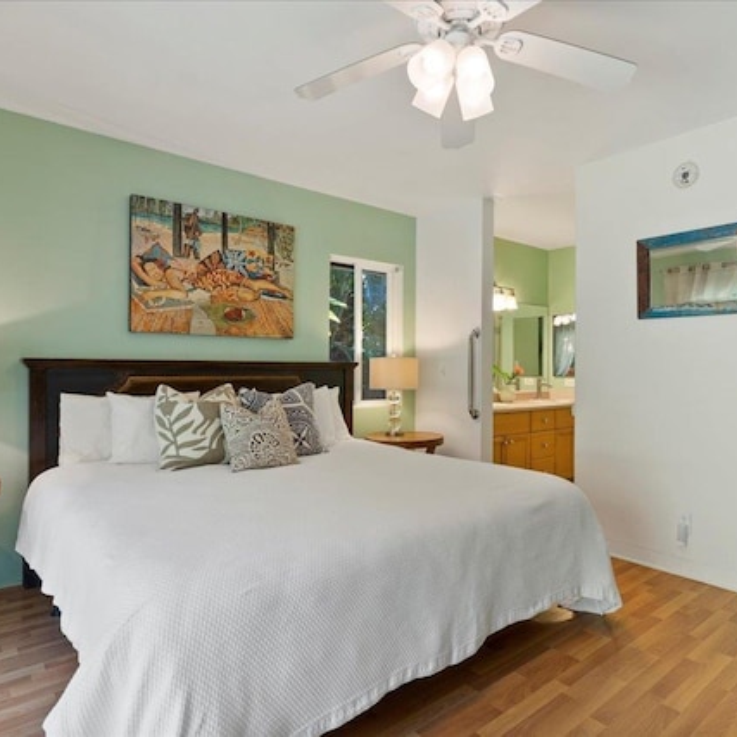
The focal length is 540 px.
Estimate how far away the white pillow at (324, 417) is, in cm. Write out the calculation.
Endpoints: (320, 387), (328, 449)
Real span ≈ 39.5 cm
Span in the image = √((328 − 320)² + (449 − 387)²) = 63 px
Depth = focal length × real span / span in the image = 540 × 39.5 / 63 = 338.6 cm
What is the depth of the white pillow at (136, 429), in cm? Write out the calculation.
Endpoints: (131, 395), (134, 463)
Real span ≈ 34.8 cm
Span in the image = √((134 − 131)² + (463 − 395)²) = 68 px
Depth = focal length × real span / span in the image = 540 × 34.8 / 68 = 276.4 cm
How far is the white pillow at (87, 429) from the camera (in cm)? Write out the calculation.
Endpoints: (84, 394), (84, 462)
Real span ≈ 34.7 cm
Span in the image = 462 − 394 = 68 px
Depth = focal length × real span / span in the image = 540 × 34.7 / 68 = 275.6 cm
